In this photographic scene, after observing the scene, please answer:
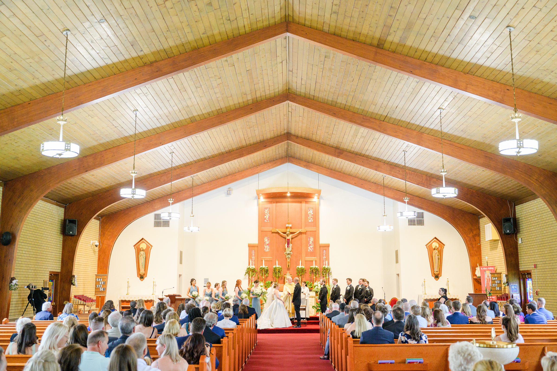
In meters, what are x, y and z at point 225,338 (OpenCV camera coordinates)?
(-0.64, 1.82, 5.83)

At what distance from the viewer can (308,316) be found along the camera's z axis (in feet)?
50.0

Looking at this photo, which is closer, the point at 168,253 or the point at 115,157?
the point at 115,157

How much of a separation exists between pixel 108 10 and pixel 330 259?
13.0 meters

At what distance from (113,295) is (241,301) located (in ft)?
21.9

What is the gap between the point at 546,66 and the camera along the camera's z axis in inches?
290

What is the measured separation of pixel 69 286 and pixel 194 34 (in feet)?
29.8

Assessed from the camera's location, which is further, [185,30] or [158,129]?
[158,129]

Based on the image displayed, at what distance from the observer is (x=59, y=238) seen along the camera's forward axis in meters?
14.1

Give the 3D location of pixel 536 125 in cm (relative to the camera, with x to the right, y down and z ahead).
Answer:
(488, -113, 923)

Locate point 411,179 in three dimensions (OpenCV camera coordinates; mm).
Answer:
(3940, -185, 14453)

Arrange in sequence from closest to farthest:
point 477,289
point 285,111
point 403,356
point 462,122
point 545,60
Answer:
point 403,356 < point 545,60 < point 462,122 < point 285,111 < point 477,289

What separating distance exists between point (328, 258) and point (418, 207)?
3.73m

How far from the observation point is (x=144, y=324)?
5703 millimetres

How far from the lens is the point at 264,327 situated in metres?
13.0

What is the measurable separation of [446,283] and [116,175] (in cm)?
1134

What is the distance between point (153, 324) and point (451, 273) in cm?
1258

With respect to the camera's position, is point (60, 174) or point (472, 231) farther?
point (472, 231)

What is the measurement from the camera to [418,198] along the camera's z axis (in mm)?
16922

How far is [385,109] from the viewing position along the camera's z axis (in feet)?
35.7

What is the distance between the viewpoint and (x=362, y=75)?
9781 millimetres

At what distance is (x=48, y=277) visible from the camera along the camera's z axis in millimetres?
13391

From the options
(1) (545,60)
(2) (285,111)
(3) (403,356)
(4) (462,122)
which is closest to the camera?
(3) (403,356)
